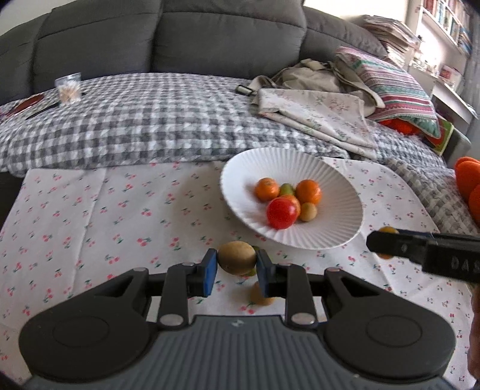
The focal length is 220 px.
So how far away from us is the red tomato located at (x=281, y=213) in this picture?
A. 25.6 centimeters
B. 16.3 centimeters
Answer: A. 25.6 centimeters
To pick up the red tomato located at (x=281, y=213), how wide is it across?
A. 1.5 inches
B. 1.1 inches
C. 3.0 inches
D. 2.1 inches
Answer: A. 1.5 inches
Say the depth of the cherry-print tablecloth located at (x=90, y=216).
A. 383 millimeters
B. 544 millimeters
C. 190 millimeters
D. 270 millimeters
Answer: D. 270 millimeters
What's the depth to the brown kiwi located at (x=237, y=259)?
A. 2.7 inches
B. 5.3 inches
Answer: B. 5.3 inches
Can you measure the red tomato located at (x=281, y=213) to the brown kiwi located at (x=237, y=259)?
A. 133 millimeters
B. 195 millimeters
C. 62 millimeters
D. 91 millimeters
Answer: A. 133 millimeters
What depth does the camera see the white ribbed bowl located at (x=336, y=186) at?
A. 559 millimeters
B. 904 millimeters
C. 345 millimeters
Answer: C. 345 millimeters
